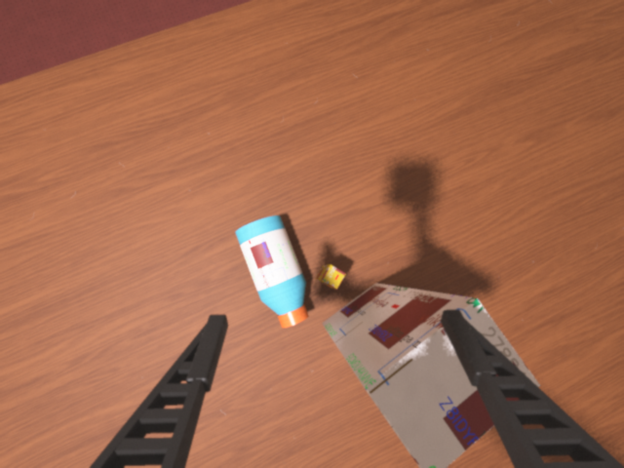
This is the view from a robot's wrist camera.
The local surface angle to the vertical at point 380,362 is 0°.
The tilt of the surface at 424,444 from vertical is 90°.
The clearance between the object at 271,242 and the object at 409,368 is 2 centimetres.
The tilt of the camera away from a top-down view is 8°.
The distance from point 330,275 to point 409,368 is 14 centimetres.
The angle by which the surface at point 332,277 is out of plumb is 90°.
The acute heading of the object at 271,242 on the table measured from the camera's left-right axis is 68°.
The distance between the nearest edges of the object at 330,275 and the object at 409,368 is 3 centimetres.
